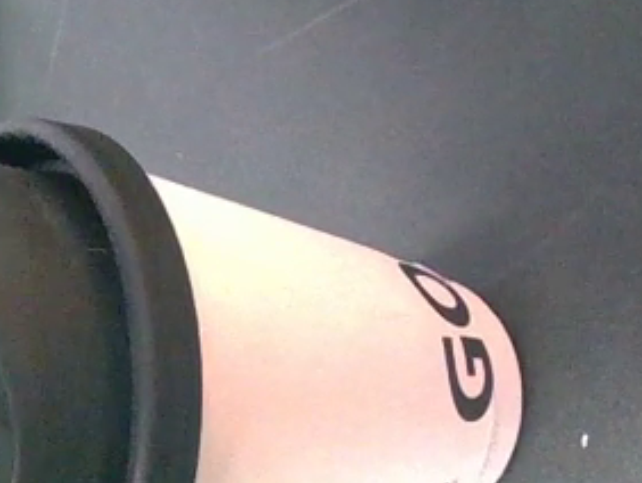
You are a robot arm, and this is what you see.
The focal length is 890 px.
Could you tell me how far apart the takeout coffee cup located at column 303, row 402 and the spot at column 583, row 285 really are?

I'd say 88 millimeters.

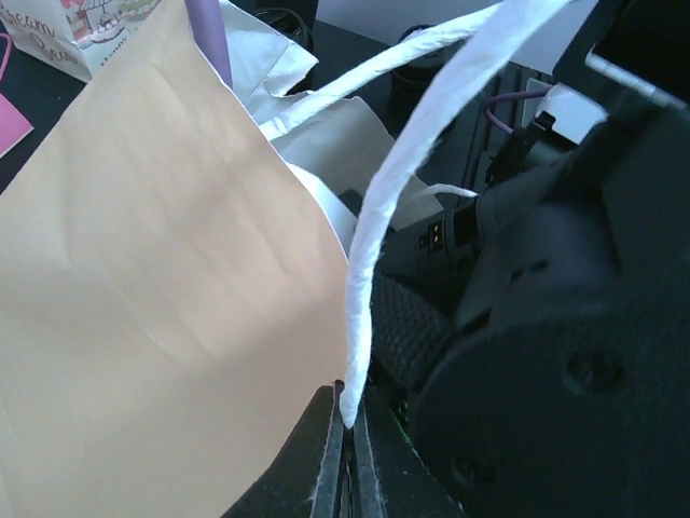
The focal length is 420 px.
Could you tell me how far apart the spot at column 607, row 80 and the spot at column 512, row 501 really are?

I'd say 98 millimeters.

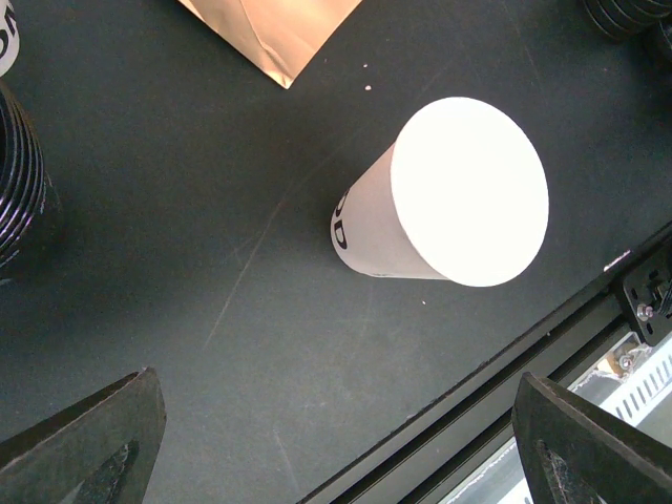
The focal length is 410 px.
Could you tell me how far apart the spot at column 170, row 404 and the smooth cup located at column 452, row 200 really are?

I'd say 186 millimeters.

